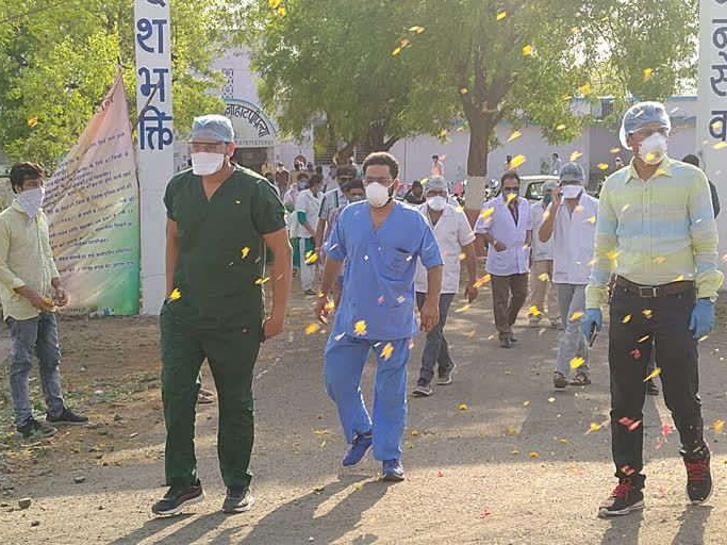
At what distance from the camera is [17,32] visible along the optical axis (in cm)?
1726

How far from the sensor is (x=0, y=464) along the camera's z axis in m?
7.67

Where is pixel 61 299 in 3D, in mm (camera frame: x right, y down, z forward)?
(-2308, 207, 8593)

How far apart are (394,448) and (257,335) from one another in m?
1.17

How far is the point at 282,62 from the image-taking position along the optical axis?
28.2 m

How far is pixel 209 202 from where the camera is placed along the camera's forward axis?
20.0 ft

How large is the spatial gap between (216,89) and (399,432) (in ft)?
110

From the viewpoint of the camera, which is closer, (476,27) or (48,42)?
(476,27)

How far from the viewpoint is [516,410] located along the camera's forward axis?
9.01m

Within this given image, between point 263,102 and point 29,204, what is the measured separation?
2609 cm

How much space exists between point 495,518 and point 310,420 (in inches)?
127

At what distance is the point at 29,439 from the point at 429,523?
3.86 metres

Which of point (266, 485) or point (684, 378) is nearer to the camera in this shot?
point (684, 378)

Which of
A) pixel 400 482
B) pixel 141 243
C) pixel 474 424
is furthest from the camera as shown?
pixel 141 243

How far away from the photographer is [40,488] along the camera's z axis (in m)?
7.05

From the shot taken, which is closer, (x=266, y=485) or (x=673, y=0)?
(x=266, y=485)

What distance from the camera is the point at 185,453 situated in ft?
20.4

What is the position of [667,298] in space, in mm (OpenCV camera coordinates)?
(1556, 133, 5711)

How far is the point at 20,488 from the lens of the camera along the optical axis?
709cm

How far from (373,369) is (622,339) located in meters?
5.41

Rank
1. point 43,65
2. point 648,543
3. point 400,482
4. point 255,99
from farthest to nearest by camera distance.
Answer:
1. point 255,99
2. point 43,65
3. point 400,482
4. point 648,543

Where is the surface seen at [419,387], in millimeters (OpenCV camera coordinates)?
(488, 999, 9690)

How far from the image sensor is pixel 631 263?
5.80 metres
